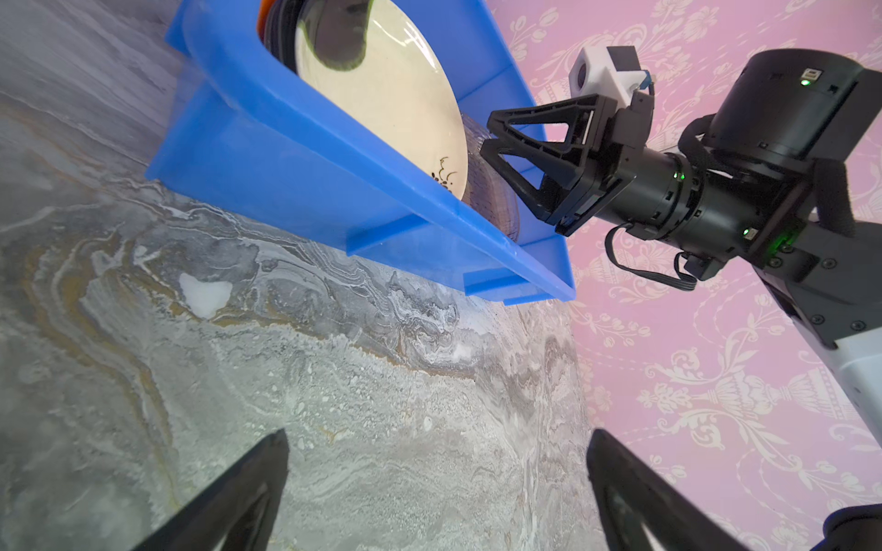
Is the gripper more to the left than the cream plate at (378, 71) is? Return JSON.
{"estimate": false}
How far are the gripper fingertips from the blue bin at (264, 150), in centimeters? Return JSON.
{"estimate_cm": 11.0}
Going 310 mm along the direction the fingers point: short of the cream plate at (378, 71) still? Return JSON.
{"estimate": false}
